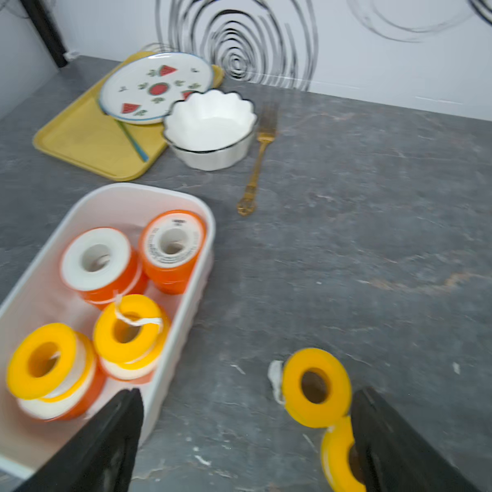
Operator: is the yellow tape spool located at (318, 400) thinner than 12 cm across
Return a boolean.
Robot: true
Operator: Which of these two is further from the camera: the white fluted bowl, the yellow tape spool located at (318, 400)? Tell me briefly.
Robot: The white fluted bowl is more distant.
